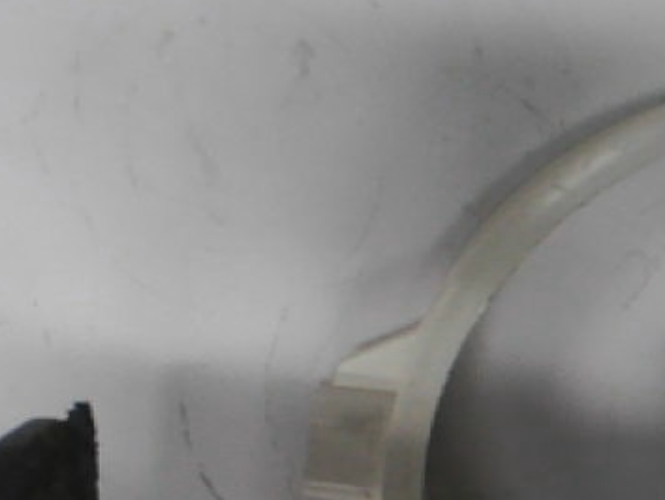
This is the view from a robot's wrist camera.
is the spot at pixel (x=602, y=205) further away than 10 cm from cam
(A) Yes
(B) No
Answer: (A) Yes
Estimate the camera's range to the spot at pixel (x=15, y=91).
(A) 15.1 cm
(B) 9.2 cm
Answer: (A) 15.1 cm
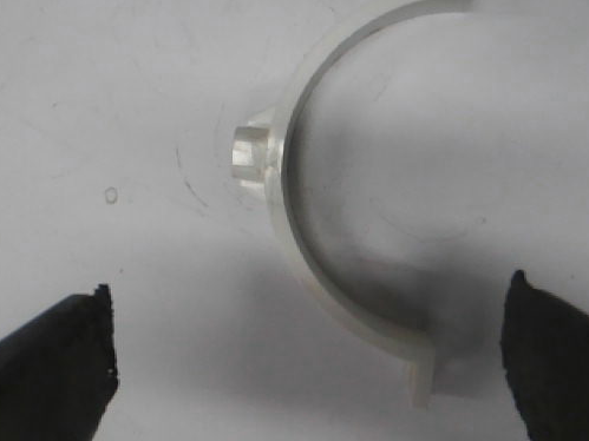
is the spot at pixel (x=309, y=363) further away than 50 cm from cam
(A) Yes
(B) No
Answer: (B) No
Estimate the camera's range to the spot at pixel (x=4, y=30).
(A) 11.4 cm
(B) 21.3 cm
(C) 39.9 cm
(D) 74.8 cm
Answer: (B) 21.3 cm
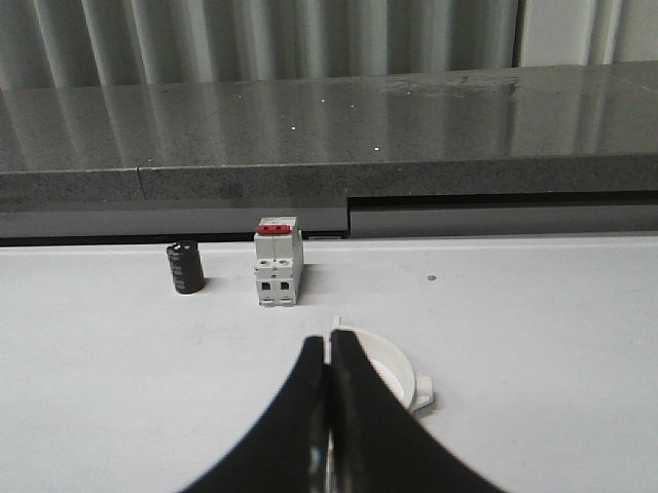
is the spot at pixel (x=232, y=81) further away than 46 cm from cam
(A) No
(B) Yes
Answer: (B) Yes
Estimate the camera's range to the spot at pixel (x=254, y=52).
(A) 56.9 cm
(B) 107.7 cm
Answer: (B) 107.7 cm
